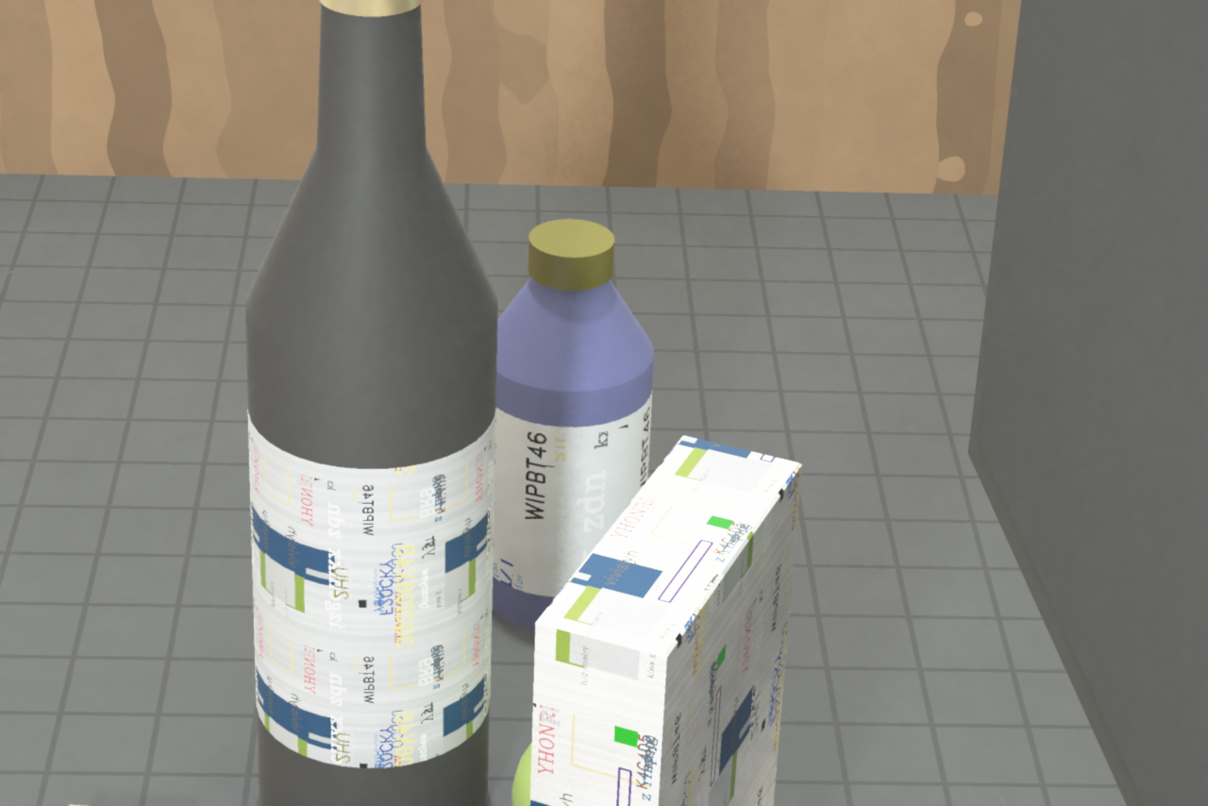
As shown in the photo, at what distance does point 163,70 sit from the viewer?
4.350 ft

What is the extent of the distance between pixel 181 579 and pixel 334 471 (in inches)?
9.14

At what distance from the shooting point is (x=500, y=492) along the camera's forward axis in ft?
3.329

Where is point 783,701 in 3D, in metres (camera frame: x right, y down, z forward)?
(0.064, 0.106, 1.000)

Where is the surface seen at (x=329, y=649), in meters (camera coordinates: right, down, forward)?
(-0.084, 0.076, 0.872)

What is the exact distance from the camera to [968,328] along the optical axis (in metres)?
1.249

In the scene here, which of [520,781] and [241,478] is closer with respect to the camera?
[520,781]

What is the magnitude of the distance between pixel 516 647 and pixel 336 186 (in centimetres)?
26.0

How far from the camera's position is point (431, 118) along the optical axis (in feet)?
4.403

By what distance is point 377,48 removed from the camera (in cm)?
79.7

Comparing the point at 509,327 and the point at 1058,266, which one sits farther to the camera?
the point at 509,327

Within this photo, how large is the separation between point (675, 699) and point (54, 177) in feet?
2.376

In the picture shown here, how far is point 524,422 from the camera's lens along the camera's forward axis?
3.259ft

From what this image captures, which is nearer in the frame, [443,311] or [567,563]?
[443,311]

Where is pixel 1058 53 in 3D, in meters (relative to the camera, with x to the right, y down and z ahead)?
(0.127, -0.098, 0.792)

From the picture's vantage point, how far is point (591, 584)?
714 mm

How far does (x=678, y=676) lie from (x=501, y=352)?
12.18 inches

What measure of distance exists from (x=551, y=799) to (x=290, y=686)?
0.184 metres

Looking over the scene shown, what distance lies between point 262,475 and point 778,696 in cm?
17.4

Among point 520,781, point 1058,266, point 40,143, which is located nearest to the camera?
point 1058,266

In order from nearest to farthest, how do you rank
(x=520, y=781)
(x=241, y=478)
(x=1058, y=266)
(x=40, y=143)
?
1. (x=1058, y=266)
2. (x=520, y=781)
3. (x=241, y=478)
4. (x=40, y=143)

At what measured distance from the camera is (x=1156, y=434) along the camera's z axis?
715 mm

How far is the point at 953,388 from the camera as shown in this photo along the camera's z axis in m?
1.202
